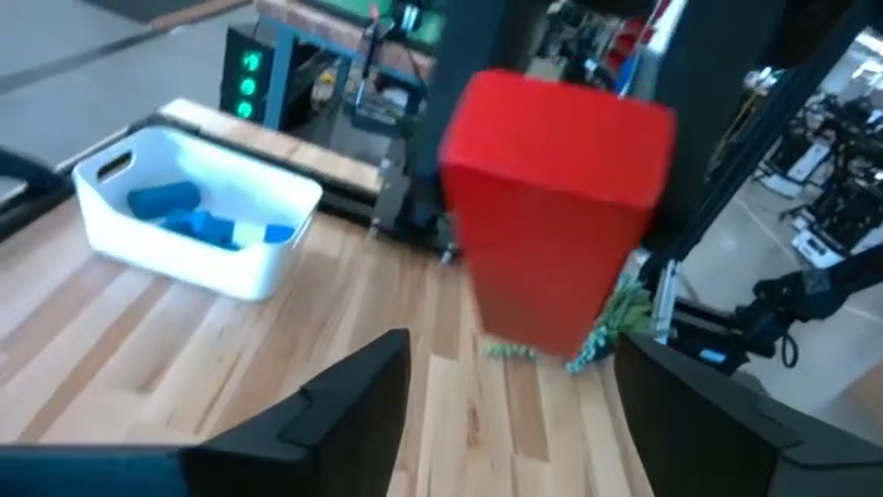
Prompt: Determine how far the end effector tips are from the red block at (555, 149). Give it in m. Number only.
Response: 0.063

